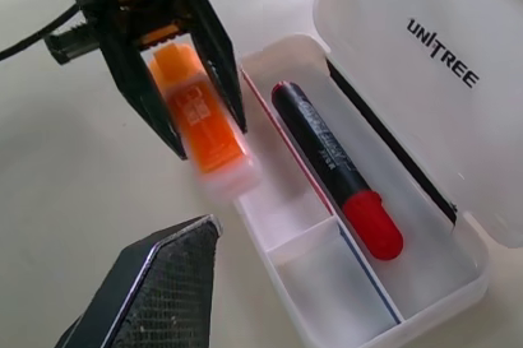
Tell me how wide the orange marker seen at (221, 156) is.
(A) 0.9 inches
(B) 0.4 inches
A
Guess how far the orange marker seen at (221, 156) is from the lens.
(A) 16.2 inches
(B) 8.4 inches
B
